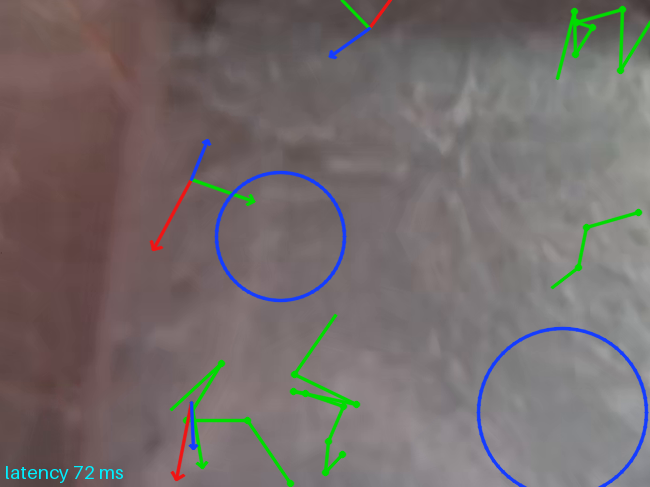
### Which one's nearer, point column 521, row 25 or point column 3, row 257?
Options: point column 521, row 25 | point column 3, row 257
point column 521, row 25

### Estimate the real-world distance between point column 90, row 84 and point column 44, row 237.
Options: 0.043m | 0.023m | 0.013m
0.023m

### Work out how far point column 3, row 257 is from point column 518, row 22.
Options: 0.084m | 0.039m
0.084m

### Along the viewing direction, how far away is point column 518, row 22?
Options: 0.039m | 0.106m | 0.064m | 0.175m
0.064m

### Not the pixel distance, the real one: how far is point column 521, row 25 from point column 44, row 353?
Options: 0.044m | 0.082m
0.082m

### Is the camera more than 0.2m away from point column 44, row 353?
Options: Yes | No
No

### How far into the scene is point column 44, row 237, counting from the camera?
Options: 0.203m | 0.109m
0.109m

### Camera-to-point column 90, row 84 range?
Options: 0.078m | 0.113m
0.113m

